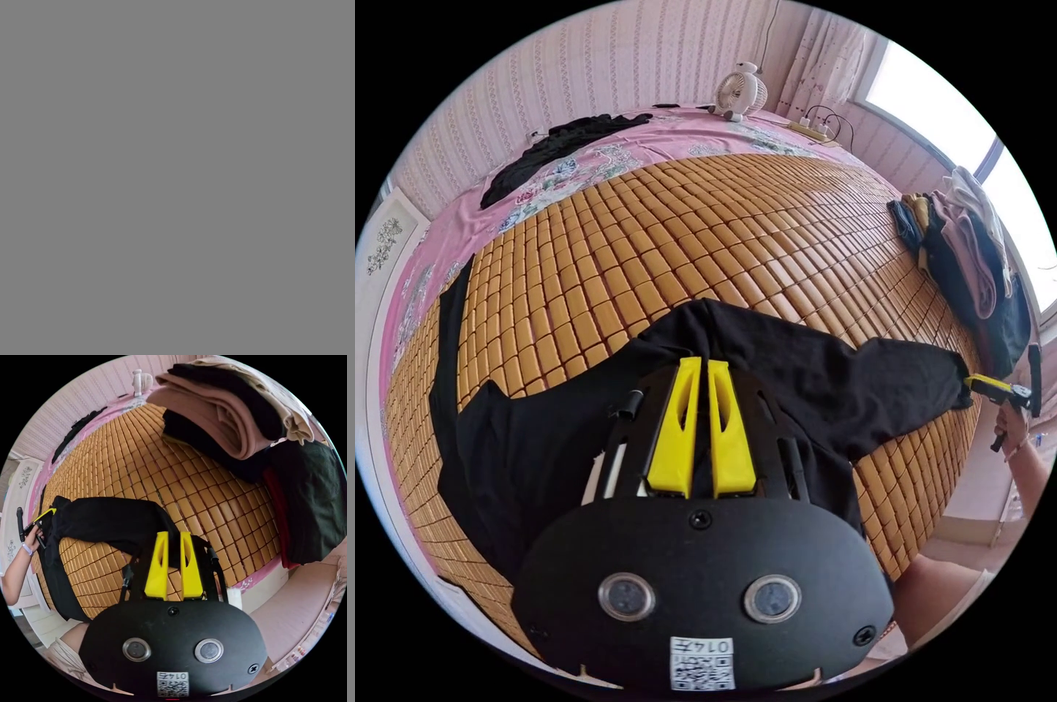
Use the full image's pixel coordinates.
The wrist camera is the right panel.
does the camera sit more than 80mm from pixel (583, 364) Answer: Yep.
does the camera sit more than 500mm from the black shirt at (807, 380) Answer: Nope.
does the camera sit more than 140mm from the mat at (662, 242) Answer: Yep.
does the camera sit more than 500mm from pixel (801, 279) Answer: Nope.
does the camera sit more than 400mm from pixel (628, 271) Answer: Nope.
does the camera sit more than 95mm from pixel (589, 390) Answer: Yep.
